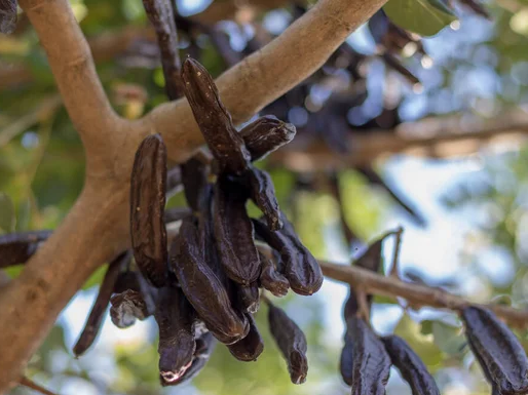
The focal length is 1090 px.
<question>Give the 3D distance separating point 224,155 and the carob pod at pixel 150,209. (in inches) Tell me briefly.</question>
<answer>Estimated: 3.0 inches.</answer>
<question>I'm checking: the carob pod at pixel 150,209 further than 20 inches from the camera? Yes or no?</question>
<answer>yes</answer>
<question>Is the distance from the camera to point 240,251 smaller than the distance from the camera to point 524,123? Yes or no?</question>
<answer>yes</answer>
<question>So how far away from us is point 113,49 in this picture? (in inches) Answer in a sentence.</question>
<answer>Its depth is about 52.6 inches.</answer>
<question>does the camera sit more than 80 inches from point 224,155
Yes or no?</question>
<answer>no</answer>
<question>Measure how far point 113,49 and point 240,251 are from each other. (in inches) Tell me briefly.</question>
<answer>approx 24.1 inches</answer>
